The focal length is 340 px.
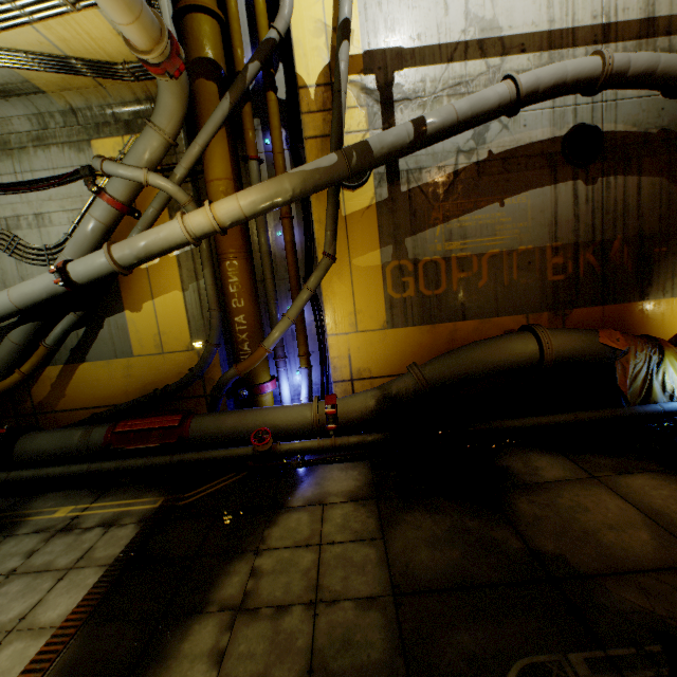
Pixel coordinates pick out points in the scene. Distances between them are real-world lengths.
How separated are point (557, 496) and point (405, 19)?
8604mm

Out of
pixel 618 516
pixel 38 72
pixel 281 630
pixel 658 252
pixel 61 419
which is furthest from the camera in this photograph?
pixel 61 419

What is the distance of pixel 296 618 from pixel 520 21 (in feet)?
33.2

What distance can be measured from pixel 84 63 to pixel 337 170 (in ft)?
14.8

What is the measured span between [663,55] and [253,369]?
906cm

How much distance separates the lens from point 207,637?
3027 mm

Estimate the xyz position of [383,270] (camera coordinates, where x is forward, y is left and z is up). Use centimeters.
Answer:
(721, -96, 145)

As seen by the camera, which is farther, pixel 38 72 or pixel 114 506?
pixel 38 72

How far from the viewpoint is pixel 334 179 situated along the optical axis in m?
5.89

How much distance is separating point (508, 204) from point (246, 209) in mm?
5258

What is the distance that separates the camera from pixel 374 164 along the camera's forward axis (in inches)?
232

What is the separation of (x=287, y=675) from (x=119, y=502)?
4.07 meters

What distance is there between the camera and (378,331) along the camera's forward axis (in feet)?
24.3

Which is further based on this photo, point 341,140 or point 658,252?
point 658,252

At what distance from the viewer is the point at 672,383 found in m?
6.20

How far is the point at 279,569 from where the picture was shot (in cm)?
369

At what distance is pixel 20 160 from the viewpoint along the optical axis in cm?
691

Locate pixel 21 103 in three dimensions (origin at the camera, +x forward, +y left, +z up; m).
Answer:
(6.51, 6.09, 4.52)

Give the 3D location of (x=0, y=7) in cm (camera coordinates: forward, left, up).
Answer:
(441, 440, 431)

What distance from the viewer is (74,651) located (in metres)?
3.04

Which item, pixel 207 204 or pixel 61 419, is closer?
pixel 207 204

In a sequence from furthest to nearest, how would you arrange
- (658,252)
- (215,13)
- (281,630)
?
(658,252) → (215,13) → (281,630)

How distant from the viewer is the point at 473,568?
343 cm
